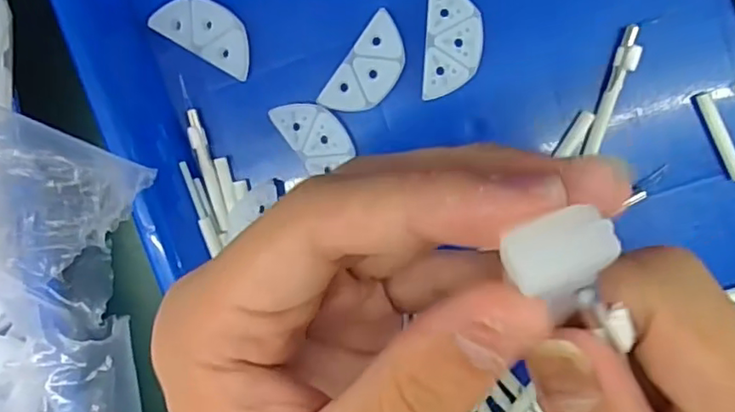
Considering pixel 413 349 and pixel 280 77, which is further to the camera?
pixel 280 77

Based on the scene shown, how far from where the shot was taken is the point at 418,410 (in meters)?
0.109

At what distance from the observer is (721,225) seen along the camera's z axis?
21.9cm

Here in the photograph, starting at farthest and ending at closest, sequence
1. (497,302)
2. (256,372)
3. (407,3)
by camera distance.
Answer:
(407,3) > (256,372) > (497,302)

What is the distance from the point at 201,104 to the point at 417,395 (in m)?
0.156

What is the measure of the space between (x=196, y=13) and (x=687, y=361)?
18.8cm

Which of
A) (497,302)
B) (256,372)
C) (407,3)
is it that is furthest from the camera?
(407,3)

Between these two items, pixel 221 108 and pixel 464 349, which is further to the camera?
pixel 221 108

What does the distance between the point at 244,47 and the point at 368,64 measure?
0.153 feet

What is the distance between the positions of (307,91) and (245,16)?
0.035 m

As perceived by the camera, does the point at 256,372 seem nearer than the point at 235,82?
Yes

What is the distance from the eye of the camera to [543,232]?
94 millimetres

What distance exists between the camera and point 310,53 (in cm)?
22.2

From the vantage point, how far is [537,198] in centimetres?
9.7

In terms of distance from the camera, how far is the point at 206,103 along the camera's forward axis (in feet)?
0.745

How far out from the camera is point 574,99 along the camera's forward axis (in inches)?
8.69

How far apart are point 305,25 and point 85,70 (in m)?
0.078

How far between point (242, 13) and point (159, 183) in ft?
0.227

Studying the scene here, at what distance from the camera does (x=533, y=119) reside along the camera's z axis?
0.223 m

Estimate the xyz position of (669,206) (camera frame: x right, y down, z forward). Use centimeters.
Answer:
(11.0, 0.0, 21.8)

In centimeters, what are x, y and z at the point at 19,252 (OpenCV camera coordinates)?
(-11.4, 1.5, 19.7)

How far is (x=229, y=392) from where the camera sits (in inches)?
5.10

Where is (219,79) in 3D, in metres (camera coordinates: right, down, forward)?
(-0.055, -0.047, 0.223)
